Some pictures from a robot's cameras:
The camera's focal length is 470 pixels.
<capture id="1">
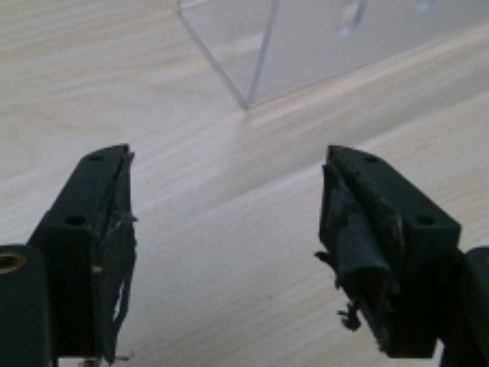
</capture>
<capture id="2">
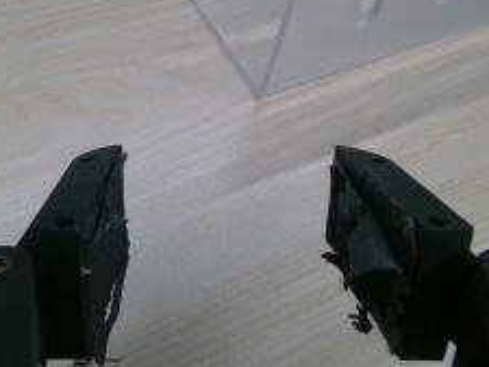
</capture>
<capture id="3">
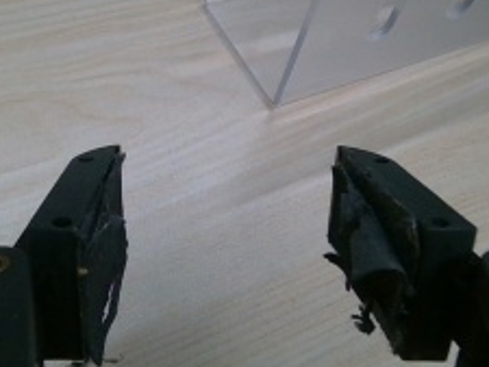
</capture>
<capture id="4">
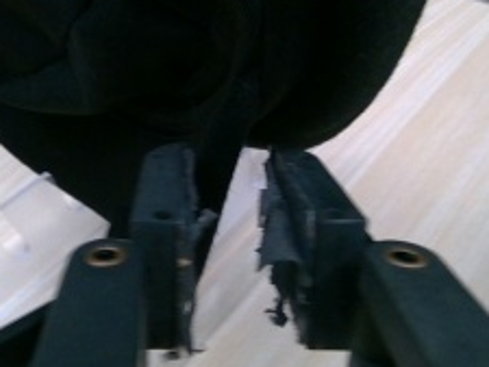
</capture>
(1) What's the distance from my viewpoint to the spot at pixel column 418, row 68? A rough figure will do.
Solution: 15 in
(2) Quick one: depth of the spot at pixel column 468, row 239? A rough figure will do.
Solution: 11 in
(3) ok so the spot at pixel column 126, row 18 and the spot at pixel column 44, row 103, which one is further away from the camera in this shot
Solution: the spot at pixel column 44, row 103
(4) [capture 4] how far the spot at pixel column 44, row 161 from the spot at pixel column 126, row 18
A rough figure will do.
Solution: 4 in
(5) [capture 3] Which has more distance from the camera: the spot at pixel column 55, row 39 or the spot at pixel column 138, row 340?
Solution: the spot at pixel column 55, row 39
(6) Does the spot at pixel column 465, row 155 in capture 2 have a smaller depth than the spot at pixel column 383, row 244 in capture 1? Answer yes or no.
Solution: no
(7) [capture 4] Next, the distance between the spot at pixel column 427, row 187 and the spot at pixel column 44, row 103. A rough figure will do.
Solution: 10 in
